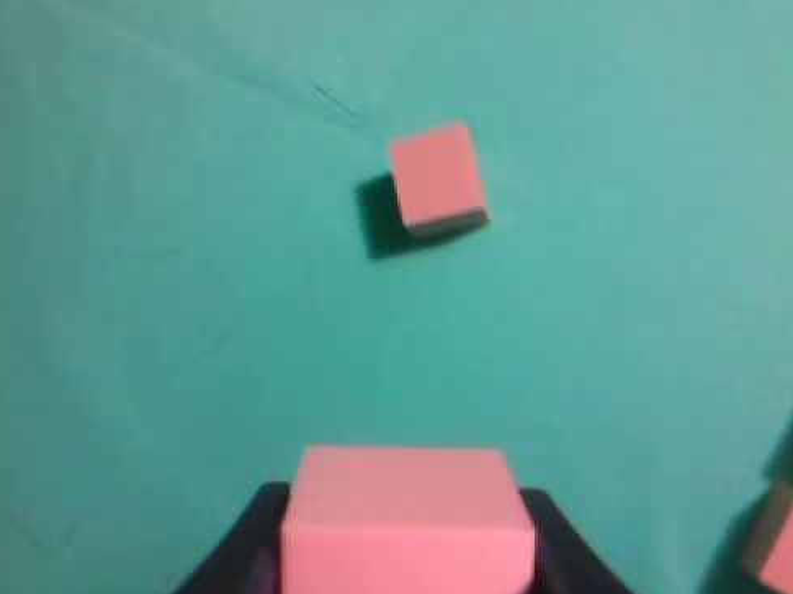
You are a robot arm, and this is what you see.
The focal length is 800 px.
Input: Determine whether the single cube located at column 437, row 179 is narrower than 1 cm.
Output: No.
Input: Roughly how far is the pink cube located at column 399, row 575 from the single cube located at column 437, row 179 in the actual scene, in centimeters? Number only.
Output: 20.6
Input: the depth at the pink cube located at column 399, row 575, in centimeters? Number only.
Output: 9.7
